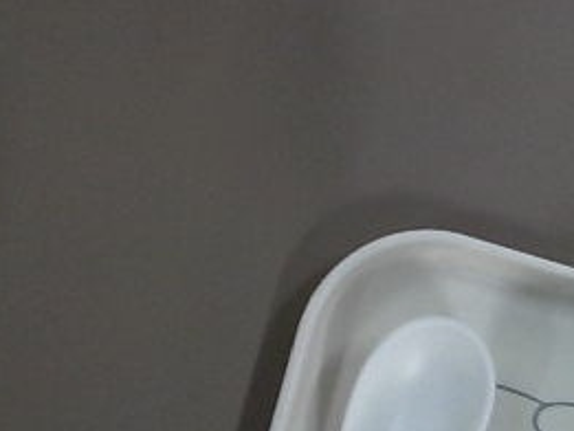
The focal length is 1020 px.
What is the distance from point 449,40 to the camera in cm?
27.5

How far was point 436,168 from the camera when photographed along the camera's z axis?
27.4 centimetres

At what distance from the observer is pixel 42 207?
26.8 centimetres

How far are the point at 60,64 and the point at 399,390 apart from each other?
0.118 m

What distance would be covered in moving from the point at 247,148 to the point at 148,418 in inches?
2.92

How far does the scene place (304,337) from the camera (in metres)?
0.258

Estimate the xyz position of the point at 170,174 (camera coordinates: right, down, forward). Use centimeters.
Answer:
(-2.9, -1.0, 27.0)

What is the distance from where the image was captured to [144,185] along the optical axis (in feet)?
0.885

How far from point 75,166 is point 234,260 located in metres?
0.046

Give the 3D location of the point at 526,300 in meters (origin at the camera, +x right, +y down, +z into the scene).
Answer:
(0.065, 0.023, 0.273)

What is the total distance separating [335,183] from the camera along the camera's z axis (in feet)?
0.894

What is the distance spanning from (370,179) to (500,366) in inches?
2.44

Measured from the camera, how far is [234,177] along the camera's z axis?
27.1 centimetres

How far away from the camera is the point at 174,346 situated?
10.63 inches

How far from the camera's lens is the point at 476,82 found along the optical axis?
27.5 cm

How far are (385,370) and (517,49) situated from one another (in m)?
0.095

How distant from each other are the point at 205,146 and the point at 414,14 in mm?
66

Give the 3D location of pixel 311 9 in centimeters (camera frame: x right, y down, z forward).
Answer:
(0.7, -5.4, 27.2)
